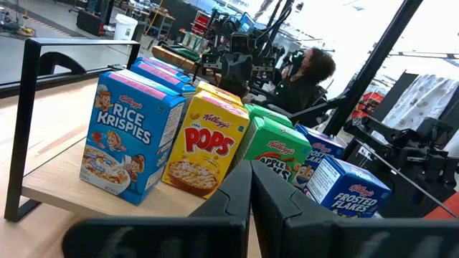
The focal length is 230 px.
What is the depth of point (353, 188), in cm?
25.4
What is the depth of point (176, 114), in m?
0.231
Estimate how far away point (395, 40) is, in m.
0.658
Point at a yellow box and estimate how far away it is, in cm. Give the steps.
Position in the image: (216, 122)
Edges: (184, 190), (225, 101)
Size in pixels = √((225 - 184)² + (190 - 101)²) = 98 px
Physical size ≈ 12.6 cm
Depth = focal length · physical size / size in pixels = 230 · 12.6 / 98 = 29.6 cm
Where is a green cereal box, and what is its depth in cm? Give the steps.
Position in the image: (275, 145)
Edges: (244, 137), (302, 163)
Size in pixels = √((302 - 244)² + (163 - 137)²) = 64 px
Physical size ≈ 7.8 cm
Depth = focal length · physical size / size in pixels = 230 · 7.8 / 64 = 28.0 cm
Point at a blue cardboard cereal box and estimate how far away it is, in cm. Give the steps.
Position in the image: (138, 106)
Edges: (89, 124), (169, 148)
Size in pixels = √((169 - 89)² + (148 - 124)²) = 84 px
Physical size ≈ 8.0 cm
Depth = focal length · physical size / size in pixels = 230 · 8.0 / 84 = 21.9 cm
